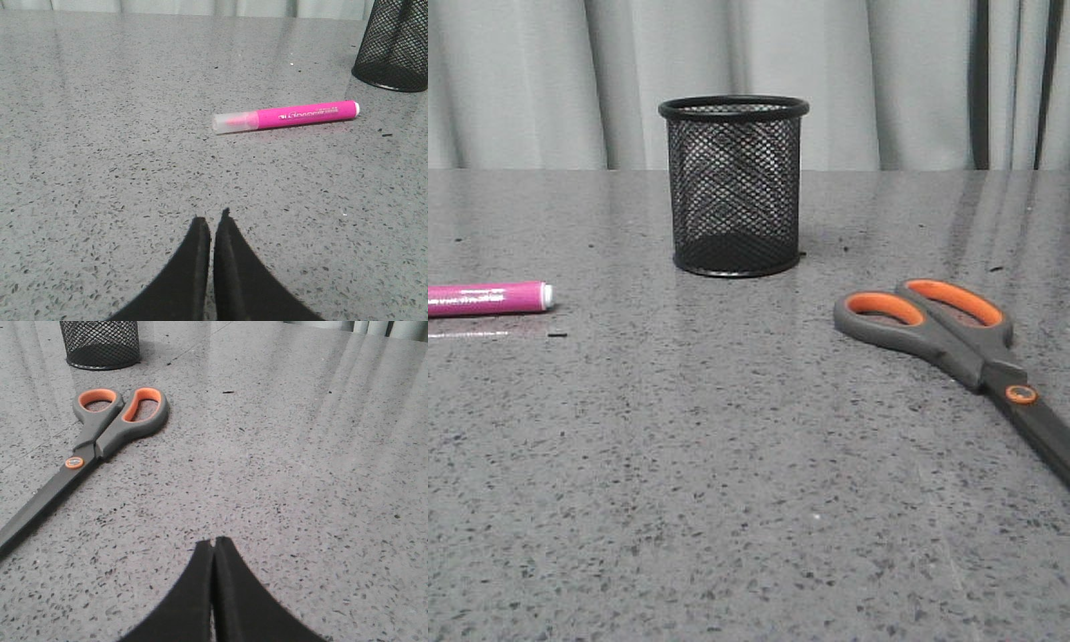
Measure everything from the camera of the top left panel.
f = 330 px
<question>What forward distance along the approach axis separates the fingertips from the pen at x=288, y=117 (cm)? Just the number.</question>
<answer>16.0</answer>
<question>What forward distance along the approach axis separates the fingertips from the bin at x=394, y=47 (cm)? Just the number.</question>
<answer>24.7</answer>
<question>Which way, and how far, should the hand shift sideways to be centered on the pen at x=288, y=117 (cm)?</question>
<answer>6.2 to the right</answer>
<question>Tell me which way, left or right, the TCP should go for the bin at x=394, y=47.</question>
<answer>right</answer>
